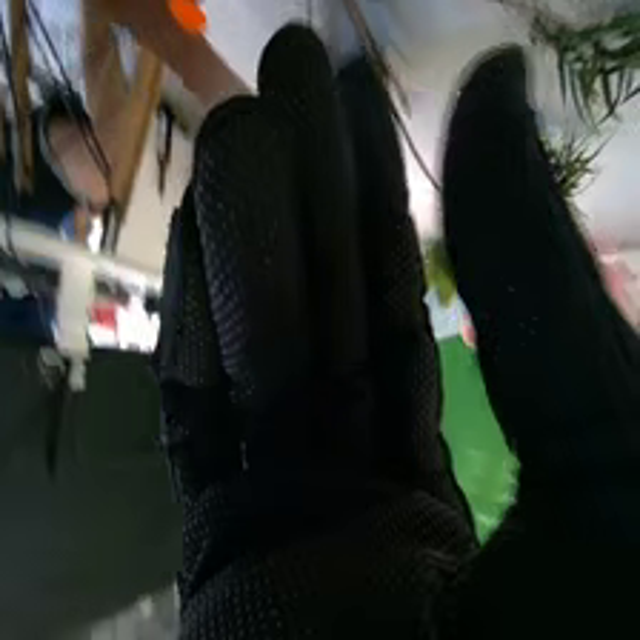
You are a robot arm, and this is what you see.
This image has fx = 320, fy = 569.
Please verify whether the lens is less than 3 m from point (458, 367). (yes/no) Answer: Yes.
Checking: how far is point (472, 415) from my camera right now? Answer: 1.208 m.
